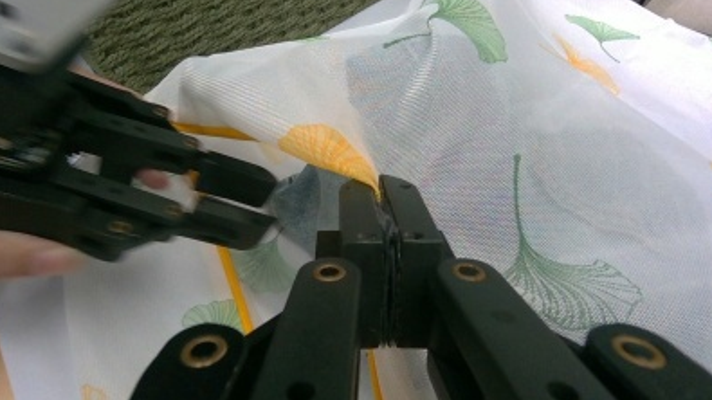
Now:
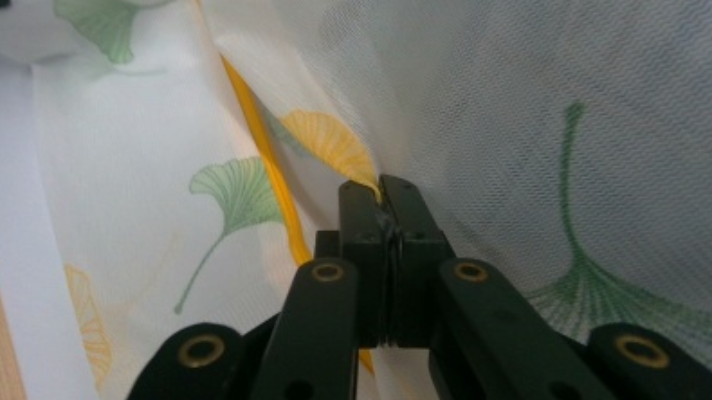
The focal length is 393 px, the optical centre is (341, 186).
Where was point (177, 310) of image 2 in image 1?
out of view
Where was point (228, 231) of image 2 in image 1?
hidden
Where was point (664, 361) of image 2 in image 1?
on the gripper
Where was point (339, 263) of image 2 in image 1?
on the gripper
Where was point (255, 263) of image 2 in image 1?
hidden
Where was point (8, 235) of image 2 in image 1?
[25, 370]
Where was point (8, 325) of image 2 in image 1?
out of view
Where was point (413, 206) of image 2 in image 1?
on the gripper
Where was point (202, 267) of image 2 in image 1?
hidden
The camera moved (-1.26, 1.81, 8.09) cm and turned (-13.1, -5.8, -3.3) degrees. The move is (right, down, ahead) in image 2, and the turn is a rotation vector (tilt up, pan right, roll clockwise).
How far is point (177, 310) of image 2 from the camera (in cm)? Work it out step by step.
In image 1: out of view, so can't triangulate
Depth by eye: about 14.1 cm
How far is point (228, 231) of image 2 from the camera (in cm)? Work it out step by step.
In image 1: hidden, so can't triangulate
Depth by eye: about 14.8 cm
